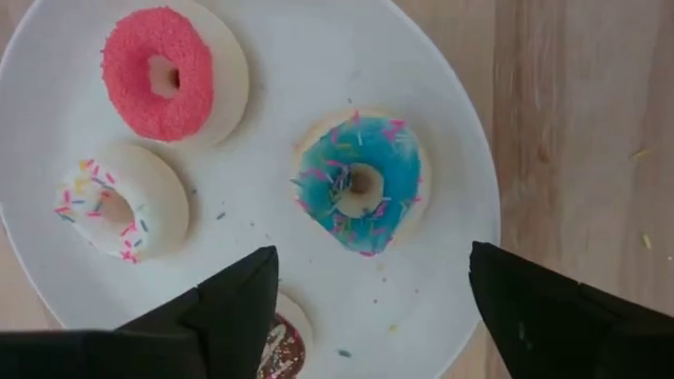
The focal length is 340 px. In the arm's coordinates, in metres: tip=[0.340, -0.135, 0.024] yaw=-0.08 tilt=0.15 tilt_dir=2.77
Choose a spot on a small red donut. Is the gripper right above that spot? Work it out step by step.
Small red donut: at (159, 72)
Spot straight below the gripper: (372, 240)
Offset right in the image ≈ -0.076 m
Offset up in the image ≈ 0.056 m
Image right, in the arm's axes = (cos(yaw), sin(yaw)) = (cos(-0.08), sin(-0.08)) = (0.997, -0.080)
Image up, in the arm's axes = (-sin(yaw), cos(yaw)) = (0.080, 0.997)
Move = offset right × image right + offset up × image up = -0.076 × (0.997, -0.080) + 0.056 × (0.080, 0.997) = (-0.071, 0.062) m
Target = tip + move = (0.340, -0.135) + (-0.071, 0.062) = (0.269, -0.073) m
Distance to move = √((-0.071)² + 0.062²) = 0.094 m
Lined up (within 0.02 m)? 0.094 ≥ 0.02, so no
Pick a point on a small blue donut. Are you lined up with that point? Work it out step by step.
Small blue donut: at (360, 183)
Spot straight below the gripper: (372, 240)
Offset right in the image ≈ -0.006 m
Offset up in the image ≈ 0.020 m
Image right, in the arm's axes = (cos(yaw), sin(yaw)) = (cos(-0.08), sin(-0.08)) = (0.997, -0.080)
Image up, in the arm's axes = (-sin(yaw), cos(yaw)) = (0.080, 0.997)
Move = offset right × image right + offset up × image up = -0.006 × (0.997, -0.080) + 0.020 × (0.080, 0.997) = (-0.004, 0.020) m
Target = tip + move = (0.340, -0.135) + (-0.004, 0.020) = (0.336, -0.115) m
Distance to move = √((-0.004)² + 0.020²) = 0.02040 m
Lined up (within 0.02 m)? 0.02040 ≥ 0.02, so no
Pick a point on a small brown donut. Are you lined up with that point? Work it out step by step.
Small brown donut: at (276, 347)
Spot straight below the gripper: (372, 240)
Offset right in the image ≈ -0.041 m
Offset up in the image ≈ -0.057 m
Image right, in the arm's axes = (cos(yaw), sin(yaw)) = (cos(-0.08), sin(-0.08)) = (0.997, -0.080)
Image up, in the arm's axes = (-sin(yaw), cos(yaw)) = (0.080, 0.997)
Move = offset right × image right + offset up × image up = -0.041 × (0.997, -0.080) + (-0.057) × (0.080, 0.997) = (-0.045, -0.054) m
Target = tip + move = (0.340, -0.135) + (-0.045, -0.054) = (0.295, -0.189) m
Distance to move = √((-0.045)² + (-0.054)²) = 0.070 m
Lined up (within 0.02 m)? 0.070 ≥ 0.02, so no
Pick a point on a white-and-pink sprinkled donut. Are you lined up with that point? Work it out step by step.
White-and-pink sprinkled donut: at (111, 205)
Spot straight below the gripper: (372, 240)
Offset right in the image ≈ -0.109 m
Offset up in the image ≈ 0.004 m
Image right, in the arm's axes = (cos(yaw), sin(yaw)) = (cos(-0.08), sin(-0.08)) = (0.997, -0.080)
Image up, in the arm's axes = (-sin(yaw), cos(yaw)) = (0.080, 0.997)
Move = offset right × image right + offset up × image up = -0.109 × (0.997, -0.080) + 0.004 × (0.080, 0.997) = (-0.108, 0.013) m
Target = tip + move = (0.340, -0.135) + (-0.108, 0.013) = (0.232, -0.122) m
Distance to move = √((-0.108)² + 0.013²) = 0.109 m
Lined up (within 0.02 m)? 0.109 ≥ 0.02, so no
